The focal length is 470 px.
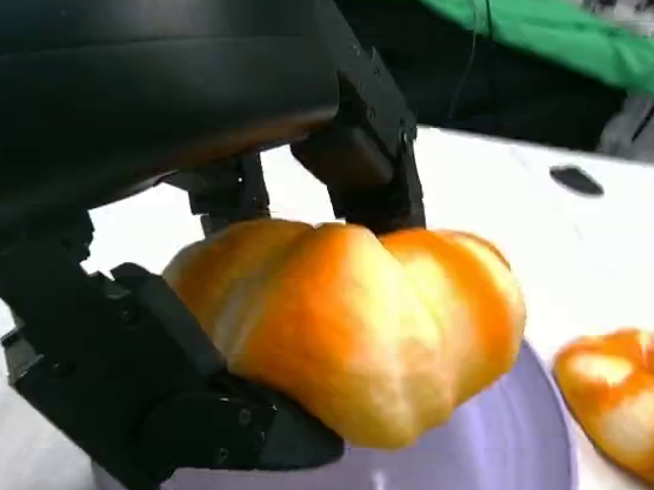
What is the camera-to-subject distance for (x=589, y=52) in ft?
2.219

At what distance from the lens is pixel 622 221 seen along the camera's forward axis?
0.427 meters

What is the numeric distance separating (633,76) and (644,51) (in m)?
0.044

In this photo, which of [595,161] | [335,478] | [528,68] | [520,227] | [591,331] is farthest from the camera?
[528,68]

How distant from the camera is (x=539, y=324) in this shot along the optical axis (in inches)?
11.30

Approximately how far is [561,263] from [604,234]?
0.088 meters

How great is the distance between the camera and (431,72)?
27.56 inches

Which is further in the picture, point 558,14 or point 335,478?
point 558,14

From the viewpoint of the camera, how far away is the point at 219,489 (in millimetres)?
172

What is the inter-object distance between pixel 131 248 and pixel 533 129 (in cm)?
66.6

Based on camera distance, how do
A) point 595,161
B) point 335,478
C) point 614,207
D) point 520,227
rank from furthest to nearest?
point 595,161 > point 614,207 > point 520,227 > point 335,478

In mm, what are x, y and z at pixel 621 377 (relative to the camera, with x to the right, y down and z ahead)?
(142, 65, 216)

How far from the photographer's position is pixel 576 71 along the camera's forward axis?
687mm

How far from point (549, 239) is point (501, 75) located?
1.394 feet

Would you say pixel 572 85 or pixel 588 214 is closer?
pixel 588 214

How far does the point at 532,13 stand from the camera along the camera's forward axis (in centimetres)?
72.5

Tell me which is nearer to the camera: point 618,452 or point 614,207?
point 618,452

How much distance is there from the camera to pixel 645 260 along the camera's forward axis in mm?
378

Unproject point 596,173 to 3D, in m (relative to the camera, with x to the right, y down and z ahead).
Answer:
(0.306, -0.082, 0.509)

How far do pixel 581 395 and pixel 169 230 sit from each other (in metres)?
0.246

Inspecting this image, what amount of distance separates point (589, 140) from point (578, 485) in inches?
28.17

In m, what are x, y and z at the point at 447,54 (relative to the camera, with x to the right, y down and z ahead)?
(0.181, -0.288, 0.686)

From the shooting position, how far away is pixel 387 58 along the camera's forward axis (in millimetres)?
686
